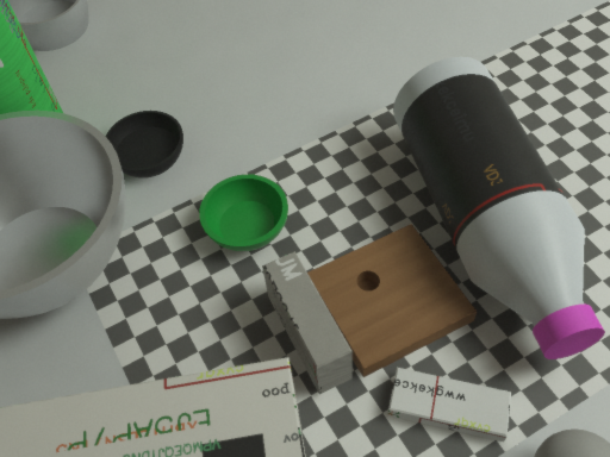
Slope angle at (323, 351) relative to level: 0 degrees
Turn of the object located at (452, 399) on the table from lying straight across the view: 15 degrees
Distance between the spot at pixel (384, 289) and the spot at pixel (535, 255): 8.2 cm
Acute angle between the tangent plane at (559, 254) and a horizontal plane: 30 degrees
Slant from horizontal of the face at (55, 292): 77 degrees
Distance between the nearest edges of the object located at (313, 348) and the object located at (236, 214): 2.5 cm
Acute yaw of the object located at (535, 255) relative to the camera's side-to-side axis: 75 degrees
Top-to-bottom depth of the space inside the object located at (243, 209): 1.4 cm
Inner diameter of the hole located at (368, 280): 1.3 cm
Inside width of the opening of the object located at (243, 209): 4.5 cm
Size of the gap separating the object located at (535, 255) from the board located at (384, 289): 0.8 cm
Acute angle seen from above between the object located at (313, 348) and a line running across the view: 64 degrees
